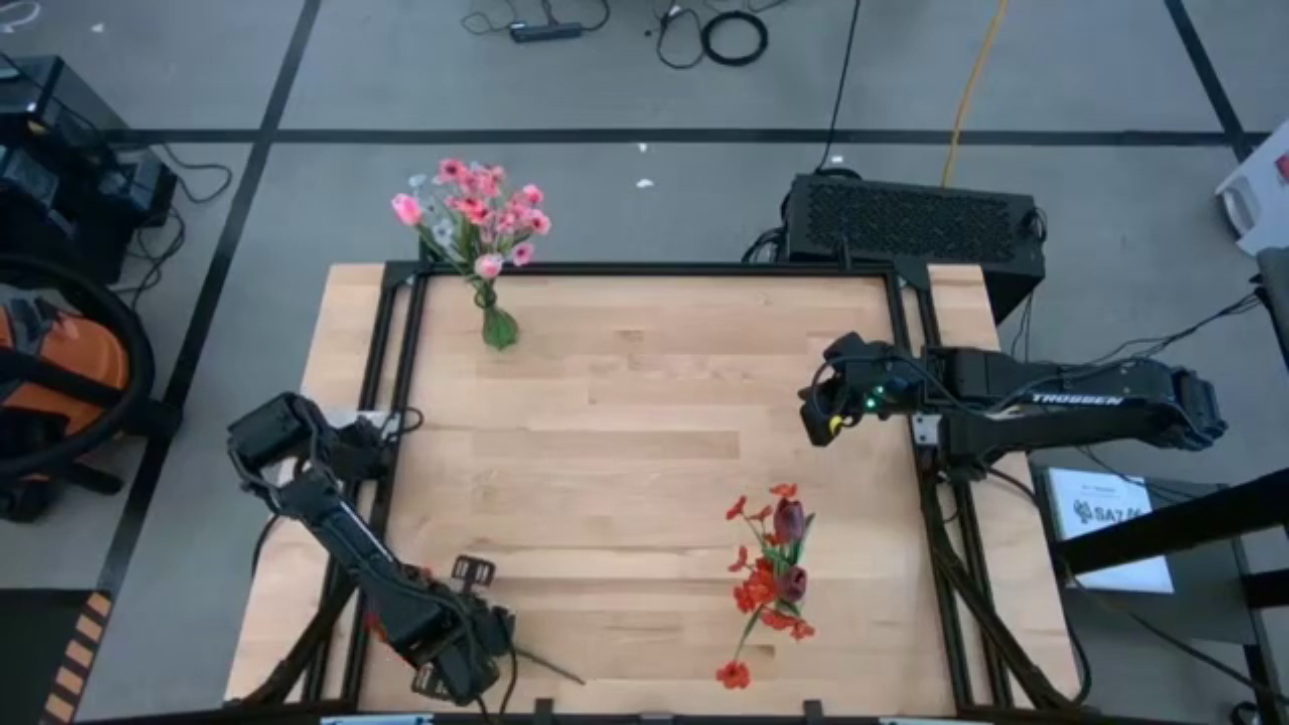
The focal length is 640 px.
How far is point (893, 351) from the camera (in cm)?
73.5
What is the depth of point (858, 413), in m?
0.864
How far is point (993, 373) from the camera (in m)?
0.728
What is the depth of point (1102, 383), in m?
0.704
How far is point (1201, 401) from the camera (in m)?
0.719
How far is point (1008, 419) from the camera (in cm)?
87.3
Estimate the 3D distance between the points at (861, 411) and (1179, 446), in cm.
34.9
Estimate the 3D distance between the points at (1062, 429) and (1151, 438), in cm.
9.3
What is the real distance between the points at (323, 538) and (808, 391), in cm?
63.7
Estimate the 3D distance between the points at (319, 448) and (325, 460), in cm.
1.7
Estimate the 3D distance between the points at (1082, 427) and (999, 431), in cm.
9.8
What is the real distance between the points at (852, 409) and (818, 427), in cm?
6.8
